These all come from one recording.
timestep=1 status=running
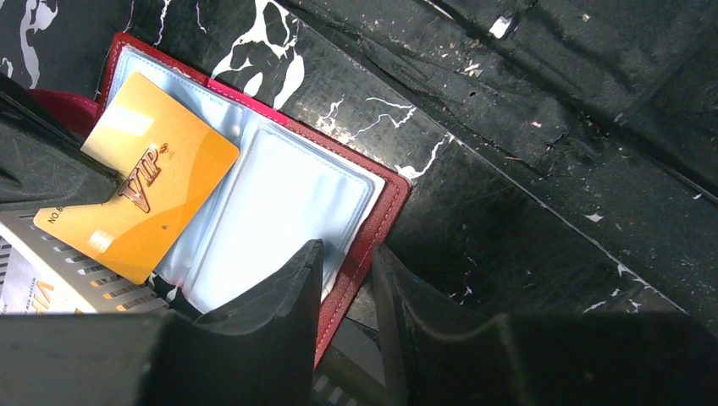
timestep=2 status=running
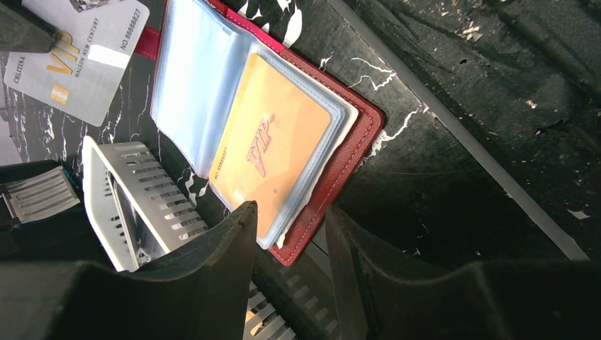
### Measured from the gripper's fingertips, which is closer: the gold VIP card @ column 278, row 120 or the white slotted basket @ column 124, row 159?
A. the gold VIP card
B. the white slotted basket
A.

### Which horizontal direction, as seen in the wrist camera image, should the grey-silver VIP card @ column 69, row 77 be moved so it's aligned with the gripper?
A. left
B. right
B.

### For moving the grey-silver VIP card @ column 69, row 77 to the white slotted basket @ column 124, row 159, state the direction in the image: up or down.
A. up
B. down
B.

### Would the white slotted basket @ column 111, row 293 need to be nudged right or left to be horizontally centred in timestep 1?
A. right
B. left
A.

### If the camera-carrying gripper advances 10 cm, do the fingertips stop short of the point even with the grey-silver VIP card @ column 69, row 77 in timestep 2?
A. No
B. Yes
A.

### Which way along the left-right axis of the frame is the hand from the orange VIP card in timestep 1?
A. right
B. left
A.

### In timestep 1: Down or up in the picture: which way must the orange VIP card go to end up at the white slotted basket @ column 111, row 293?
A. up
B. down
B.

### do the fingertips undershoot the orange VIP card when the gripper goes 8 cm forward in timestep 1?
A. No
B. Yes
A.

